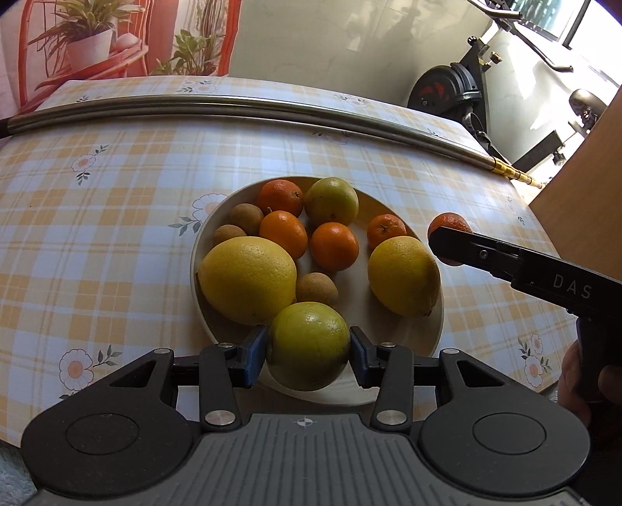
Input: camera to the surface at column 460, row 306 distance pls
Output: Estimated at 25 centimetres.
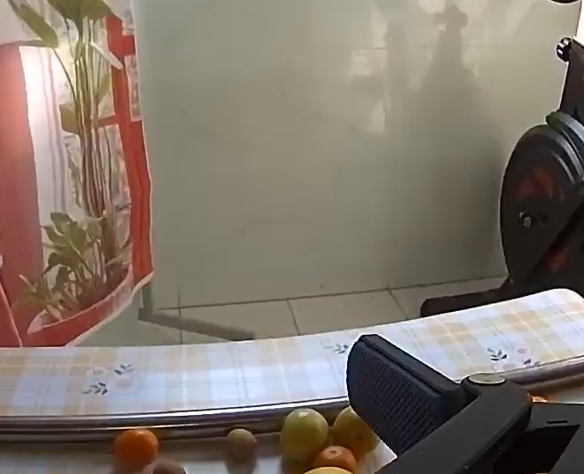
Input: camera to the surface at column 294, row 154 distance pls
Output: Estimated at 168 centimetres.
